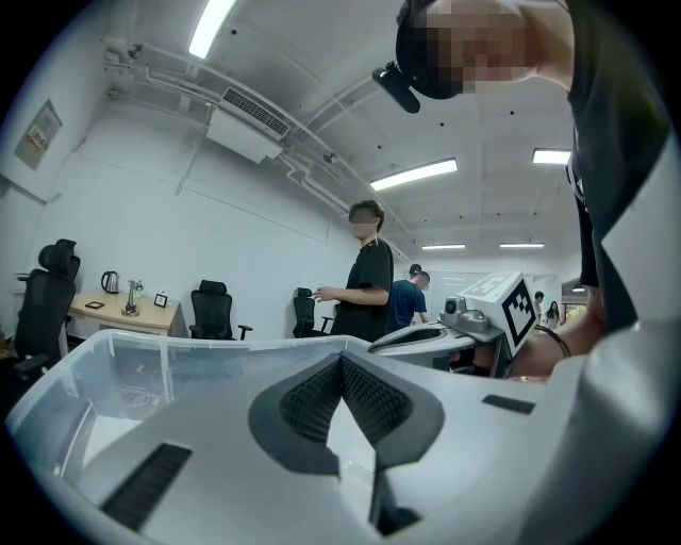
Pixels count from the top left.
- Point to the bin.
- [245, 367]
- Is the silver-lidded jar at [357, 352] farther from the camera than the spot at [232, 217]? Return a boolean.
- This image doesn't seem to have a silver-lidded jar in it.
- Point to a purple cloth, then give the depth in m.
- I don't see the purple cloth anywhere in the frame.
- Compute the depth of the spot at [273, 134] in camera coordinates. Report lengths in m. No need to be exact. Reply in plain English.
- It's roughly 1.5 m from the lens.
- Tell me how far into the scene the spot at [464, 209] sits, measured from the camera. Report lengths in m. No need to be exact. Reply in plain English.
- I'd estimate 3.5 m.
